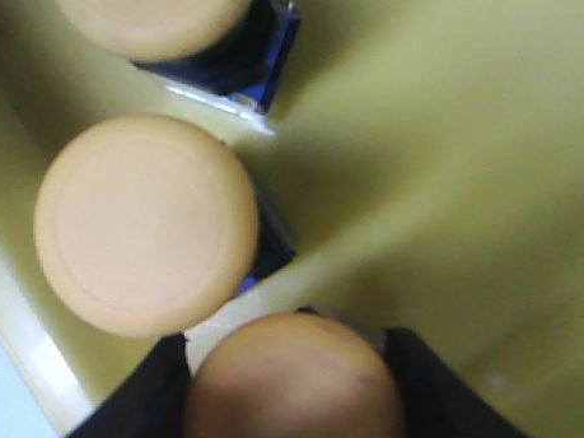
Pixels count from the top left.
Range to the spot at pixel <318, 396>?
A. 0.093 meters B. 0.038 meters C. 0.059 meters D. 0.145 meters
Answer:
A
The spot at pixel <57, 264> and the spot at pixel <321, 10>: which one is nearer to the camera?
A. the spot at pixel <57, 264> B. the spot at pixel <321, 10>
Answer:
A
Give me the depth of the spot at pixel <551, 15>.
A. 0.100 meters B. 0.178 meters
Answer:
B
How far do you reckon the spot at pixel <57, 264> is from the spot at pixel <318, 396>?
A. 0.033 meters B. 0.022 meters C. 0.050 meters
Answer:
C
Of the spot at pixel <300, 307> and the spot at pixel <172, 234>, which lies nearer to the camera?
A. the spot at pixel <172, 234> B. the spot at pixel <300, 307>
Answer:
A
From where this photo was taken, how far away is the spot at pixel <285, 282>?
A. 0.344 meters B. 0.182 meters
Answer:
B
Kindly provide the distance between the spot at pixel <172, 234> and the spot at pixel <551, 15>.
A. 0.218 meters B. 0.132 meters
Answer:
B
